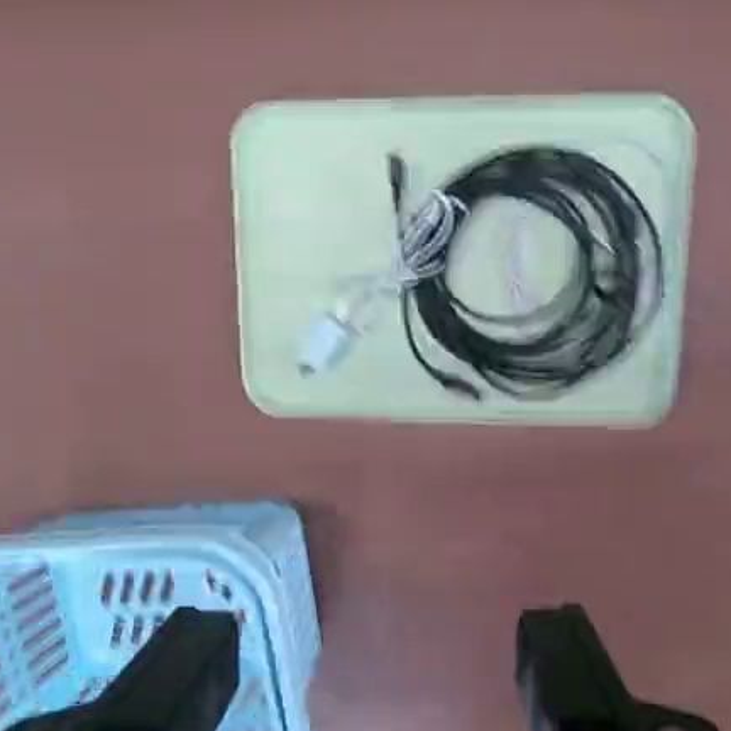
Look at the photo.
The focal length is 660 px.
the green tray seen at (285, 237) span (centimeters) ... 38.5
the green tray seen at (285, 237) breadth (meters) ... 0.273
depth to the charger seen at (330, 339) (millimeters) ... 585
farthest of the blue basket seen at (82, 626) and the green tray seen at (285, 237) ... blue basket
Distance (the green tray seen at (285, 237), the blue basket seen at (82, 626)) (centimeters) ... 45.1
